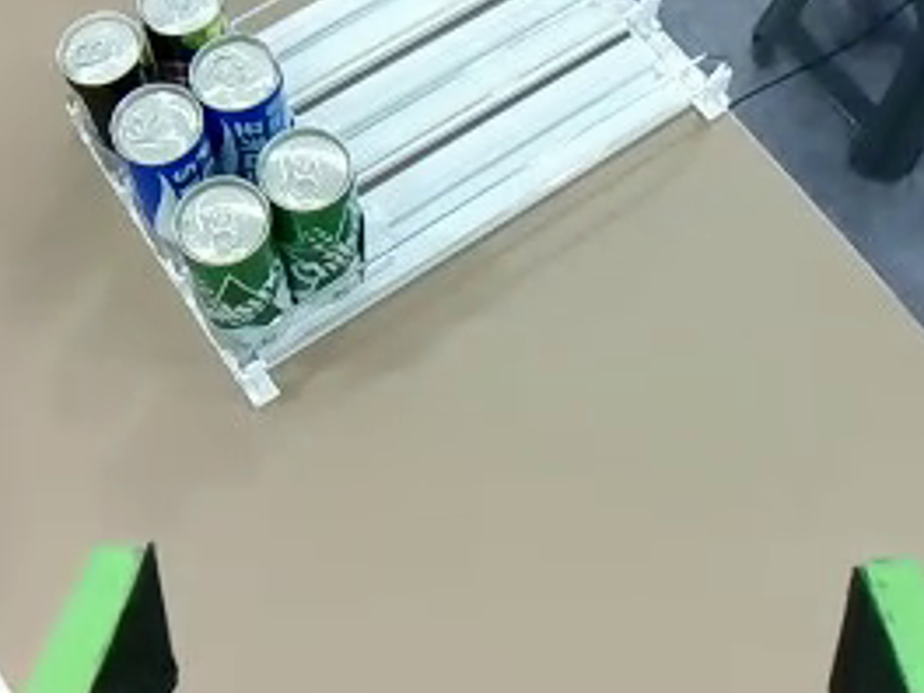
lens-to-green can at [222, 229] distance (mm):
648
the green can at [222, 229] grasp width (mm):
46
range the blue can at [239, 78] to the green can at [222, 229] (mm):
92
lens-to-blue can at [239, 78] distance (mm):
687
